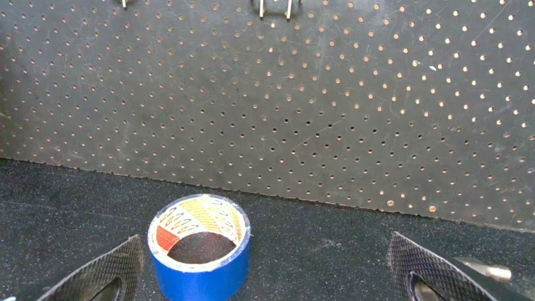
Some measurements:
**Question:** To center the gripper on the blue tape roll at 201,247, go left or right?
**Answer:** Left.

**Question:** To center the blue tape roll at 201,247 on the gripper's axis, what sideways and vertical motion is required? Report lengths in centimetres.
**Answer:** Left by 7.1 cm, down by 15.1 cm.

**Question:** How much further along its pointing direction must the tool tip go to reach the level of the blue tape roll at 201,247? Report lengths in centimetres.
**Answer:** About 13.2 cm.

